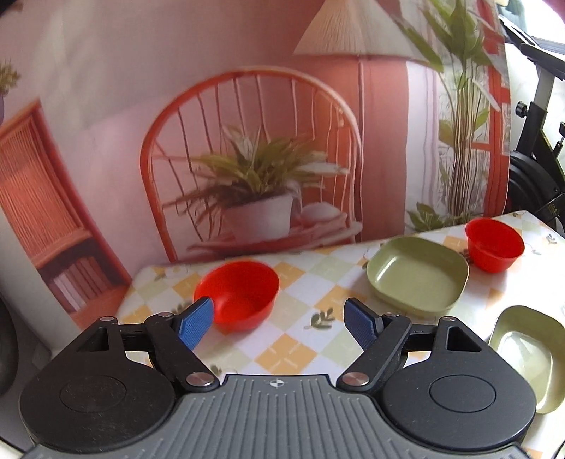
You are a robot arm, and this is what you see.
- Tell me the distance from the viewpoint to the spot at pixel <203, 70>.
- approximately 0.330 meters
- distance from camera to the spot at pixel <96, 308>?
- approximately 0.524 meters
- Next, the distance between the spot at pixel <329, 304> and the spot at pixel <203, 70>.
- approximately 0.393 meters
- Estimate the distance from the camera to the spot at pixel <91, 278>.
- approximately 0.494 meters
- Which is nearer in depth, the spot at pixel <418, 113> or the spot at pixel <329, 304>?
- the spot at pixel <329, 304>
